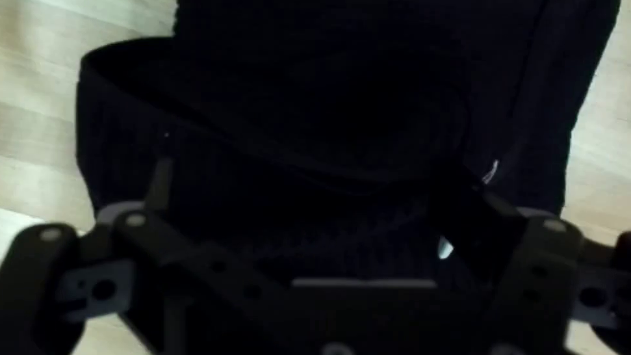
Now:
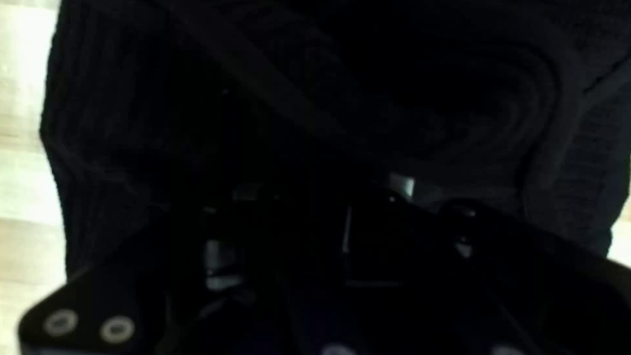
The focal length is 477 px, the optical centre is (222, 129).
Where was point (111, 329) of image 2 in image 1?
on the gripper
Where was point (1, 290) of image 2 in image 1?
out of view
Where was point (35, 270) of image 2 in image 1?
out of view
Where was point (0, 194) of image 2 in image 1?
out of view
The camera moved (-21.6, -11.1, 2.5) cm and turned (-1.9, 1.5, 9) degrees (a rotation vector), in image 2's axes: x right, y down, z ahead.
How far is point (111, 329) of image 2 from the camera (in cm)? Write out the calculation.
Match in image 1: it moves with the camera, so can't triangulate
Estimated depth ≈ 8.2 cm
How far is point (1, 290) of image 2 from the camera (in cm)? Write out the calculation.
Match in image 1: out of view, so can't triangulate
Estimated depth ≈ 18.4 cm
